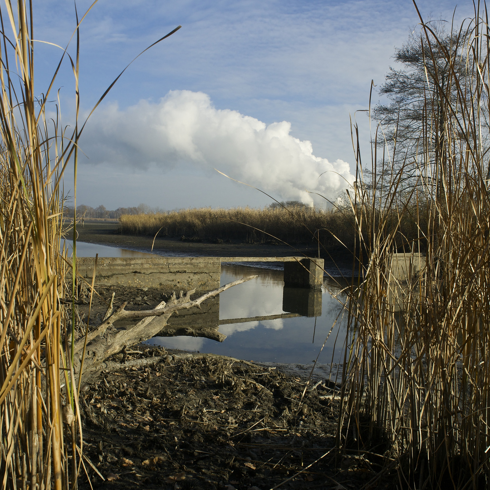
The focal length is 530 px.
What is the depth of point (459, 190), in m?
3.000
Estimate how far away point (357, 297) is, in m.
3.268
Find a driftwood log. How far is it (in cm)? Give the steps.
Pixel: (134, 334)
Opposite edges: (74, 360), (256, 276)
Apparent size = sqrt((256 - 74)**2 + (360 - 276)**2) = 200 px
Physical size ~ 170.0 cm
Depth = focal length * physical size / apparent size = 530 * 170.0 / 200 = 450.5 cm
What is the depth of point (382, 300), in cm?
327.0
